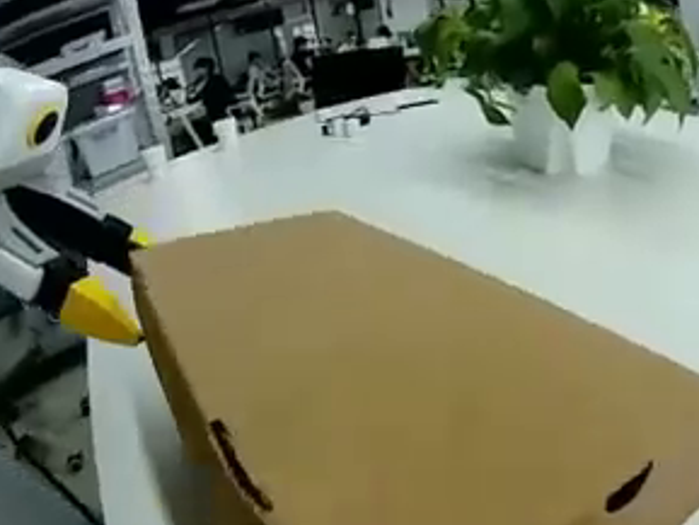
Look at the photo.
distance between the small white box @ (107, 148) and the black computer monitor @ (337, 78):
154.3 centimetres
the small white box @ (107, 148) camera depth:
178.8 centimetres
